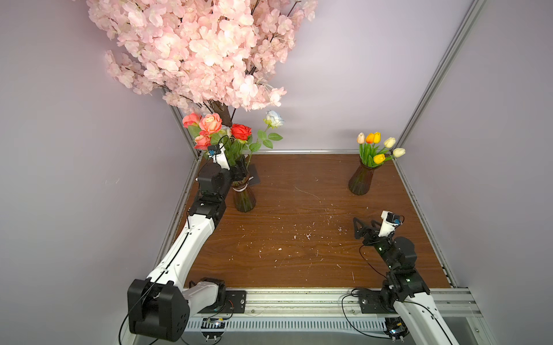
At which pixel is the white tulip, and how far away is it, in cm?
(398, 151), 83.1 cm
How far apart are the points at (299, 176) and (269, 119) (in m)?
0.423
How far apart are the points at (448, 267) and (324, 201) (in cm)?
56.7
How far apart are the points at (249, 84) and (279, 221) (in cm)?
67.0
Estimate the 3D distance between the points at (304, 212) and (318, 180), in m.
0.207
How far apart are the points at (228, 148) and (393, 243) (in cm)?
62.1
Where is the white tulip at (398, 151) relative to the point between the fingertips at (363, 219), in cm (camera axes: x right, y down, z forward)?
14.4, -26.6, 1.4
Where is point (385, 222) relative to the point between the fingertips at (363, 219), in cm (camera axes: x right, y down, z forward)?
3.8, -1.3, -10.2
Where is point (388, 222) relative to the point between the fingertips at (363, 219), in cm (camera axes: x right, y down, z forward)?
4.2, -1.5, -10.9
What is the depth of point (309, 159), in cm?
119.6
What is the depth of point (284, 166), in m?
1.167
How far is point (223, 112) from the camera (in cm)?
79.0
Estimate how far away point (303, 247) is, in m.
0.876
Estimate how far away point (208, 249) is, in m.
0.880
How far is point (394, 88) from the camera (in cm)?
137.4
